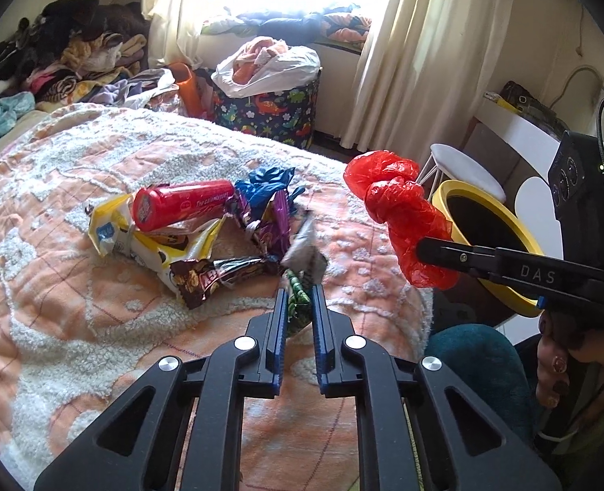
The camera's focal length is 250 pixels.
Is the point at (472, 64) out past 2 metres from the camera? Answer yes or no.
=> no
What's the distance from my viewpoint to the point at (392, 115), in m? Answer in a sentence.
=> The point at (392, 115) lies at roughly 1.088 metres from the camera.
In this photo, does the point at (442, 208) lie less than 0.48 metres from the point the shot was taken from? Answer yes or no.
=> yes
Q: distance between the point at (392, 115) and the point at (472, 64), in m? Answer in a sentence.
=> The estimated distance from the point at (472, 64) to the point at (392, 115) is 0.554 metres.
As seen in the photo, which lies farther from the camera: the point at (123, 388) or the point at (494, 165)? Answer in a sentence.
=> When the point at (123, 388) and the point at (494, 165) are compared by camera distance, the farther is the point at (494, 165).
The point at (290, 129) from the point at (123, 388), distance, in m? Answer in a sentence.
=> In the real scene, the point at (290, 129) and the point at (123, 388) are separated by 1.123 metres, point to point.
distance the point at (442, 208) and the point at (350, 97)
[m] Answer in a sentence.
=> The Euclidean distance from the point at (442, 208) to the point at (350, 97) measures 1.117 metres.
